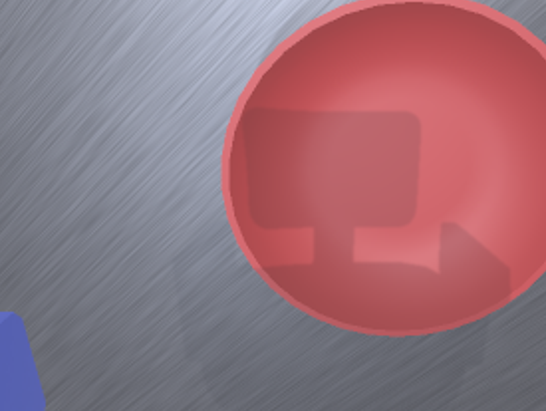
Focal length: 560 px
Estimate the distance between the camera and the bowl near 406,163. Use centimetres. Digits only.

22.5

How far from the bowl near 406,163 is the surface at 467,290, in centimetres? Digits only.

6.1

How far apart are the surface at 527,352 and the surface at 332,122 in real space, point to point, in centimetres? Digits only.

15.2

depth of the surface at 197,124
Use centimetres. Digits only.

23.4

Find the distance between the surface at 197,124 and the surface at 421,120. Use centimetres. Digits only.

9.0

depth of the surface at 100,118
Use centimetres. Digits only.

23.8

